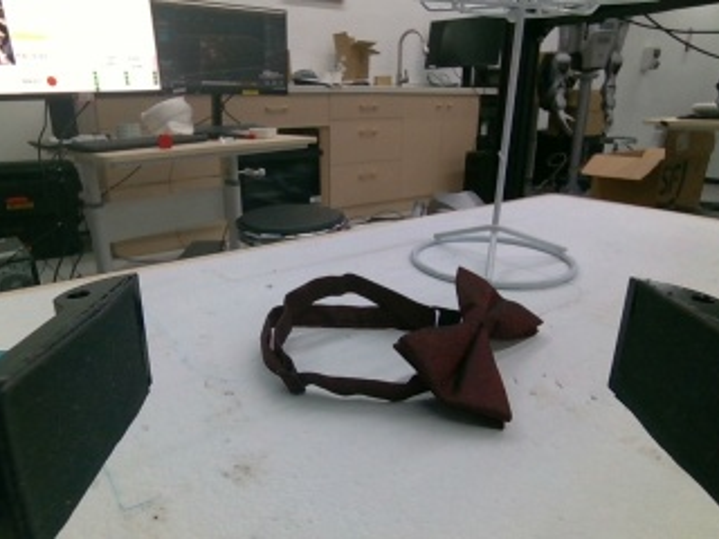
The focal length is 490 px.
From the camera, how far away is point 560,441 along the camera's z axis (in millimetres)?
203

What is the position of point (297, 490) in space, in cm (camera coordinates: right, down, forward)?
(-2.2, 7.8, 16.9)

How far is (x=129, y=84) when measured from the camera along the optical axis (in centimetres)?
154.6

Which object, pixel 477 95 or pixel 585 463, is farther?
pixel 477 95

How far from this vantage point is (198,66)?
174.1cm

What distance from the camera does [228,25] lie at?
176.9 cm

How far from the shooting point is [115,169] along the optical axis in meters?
2.362

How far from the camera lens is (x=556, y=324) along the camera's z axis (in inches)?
12.21

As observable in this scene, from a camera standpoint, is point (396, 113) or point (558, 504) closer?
point (558, 504)

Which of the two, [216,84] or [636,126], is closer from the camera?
[216,84]

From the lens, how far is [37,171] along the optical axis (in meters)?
2.232

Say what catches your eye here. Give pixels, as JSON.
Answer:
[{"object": "bow tie", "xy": [439, 342]}]

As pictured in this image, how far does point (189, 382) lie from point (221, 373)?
0.016m

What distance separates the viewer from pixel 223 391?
22.5cm

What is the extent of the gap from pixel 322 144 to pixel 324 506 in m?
2.906

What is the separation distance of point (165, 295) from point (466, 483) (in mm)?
244

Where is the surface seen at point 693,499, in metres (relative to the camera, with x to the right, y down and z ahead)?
(0.115, 0.080, 0.175)

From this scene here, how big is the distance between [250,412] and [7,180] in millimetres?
2584
